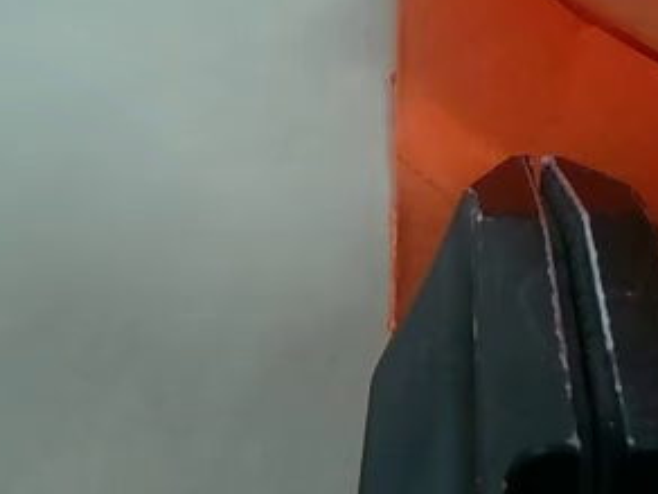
Out of the spot at (48, 420) and the spot at (424, 310), the one further from the camera is the spot at (48, 420).
Out of the spot at (282, 341) and the spot at (449, 228), the one further from the camera is the spot at (282, 341).
Out of the spot at (571, 147) and the spot at (476, 213), the one further from the camera is the spot at (571, 147).
The estimated depth of the spot at (95, 429) from the camera is 10.8 centimeters.
The direct distance between the spot at (571, 147) and the spot at (449, 228) works out to 3.6 centimeters.
